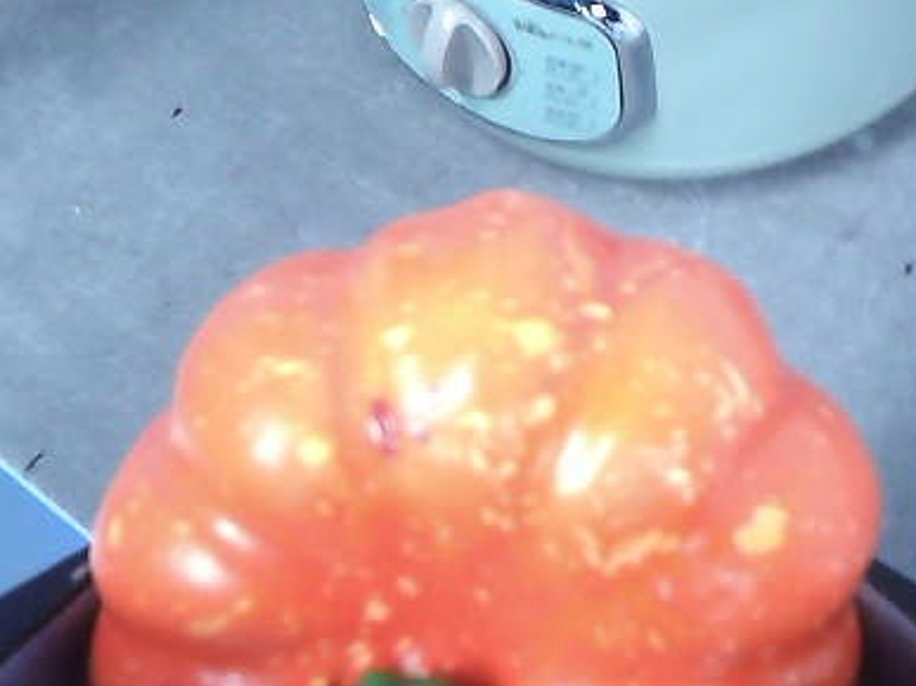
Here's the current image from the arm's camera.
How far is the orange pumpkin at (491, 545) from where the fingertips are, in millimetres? 43mm.
